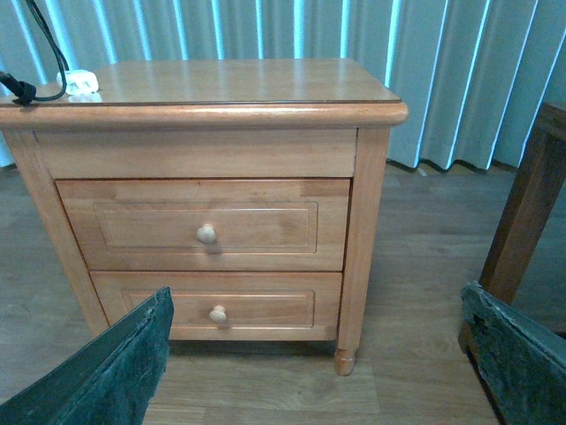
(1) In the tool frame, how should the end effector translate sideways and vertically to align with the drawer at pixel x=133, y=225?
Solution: 213 mm to the left, then 177 mm down
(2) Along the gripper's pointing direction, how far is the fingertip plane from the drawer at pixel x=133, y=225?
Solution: Around 328 mm
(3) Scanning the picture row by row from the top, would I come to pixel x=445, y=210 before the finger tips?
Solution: Yes
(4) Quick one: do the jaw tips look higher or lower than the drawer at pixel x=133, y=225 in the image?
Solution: Lower
